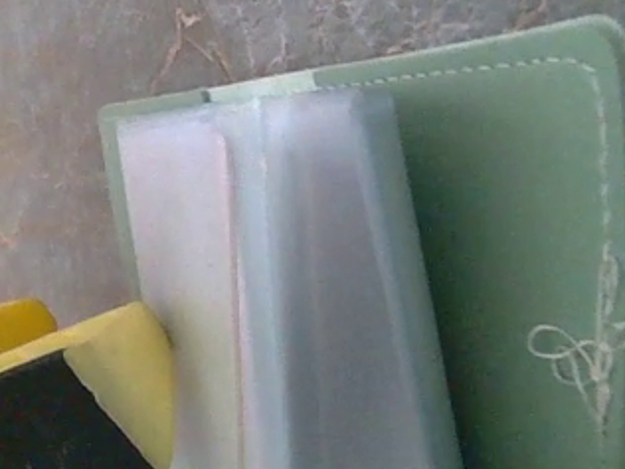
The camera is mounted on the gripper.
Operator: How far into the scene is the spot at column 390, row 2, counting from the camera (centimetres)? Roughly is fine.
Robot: 11 centimetres.
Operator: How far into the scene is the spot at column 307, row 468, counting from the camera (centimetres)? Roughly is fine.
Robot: 12 centimetres.
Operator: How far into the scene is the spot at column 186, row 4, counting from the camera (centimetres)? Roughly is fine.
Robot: 18 centimetres.
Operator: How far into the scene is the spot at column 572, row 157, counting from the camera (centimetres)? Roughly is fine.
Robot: 8 centimetres.
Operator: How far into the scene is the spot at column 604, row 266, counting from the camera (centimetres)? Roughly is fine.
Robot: 8 centimetres.
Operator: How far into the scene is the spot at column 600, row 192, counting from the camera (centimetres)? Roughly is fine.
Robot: 8 centimetres.
